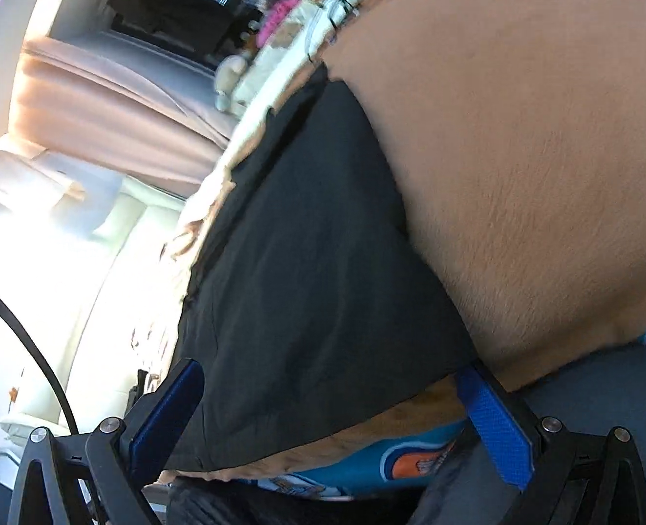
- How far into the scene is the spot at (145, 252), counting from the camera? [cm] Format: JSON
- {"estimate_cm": 172.8}
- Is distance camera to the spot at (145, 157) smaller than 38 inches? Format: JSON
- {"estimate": false}
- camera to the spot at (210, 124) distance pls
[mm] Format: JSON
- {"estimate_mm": 1602}
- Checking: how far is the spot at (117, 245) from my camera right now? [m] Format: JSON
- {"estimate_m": 1.643}
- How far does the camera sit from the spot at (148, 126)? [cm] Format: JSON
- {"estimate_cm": 144.8}
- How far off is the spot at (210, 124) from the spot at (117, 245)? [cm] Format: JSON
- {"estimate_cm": 95.3}
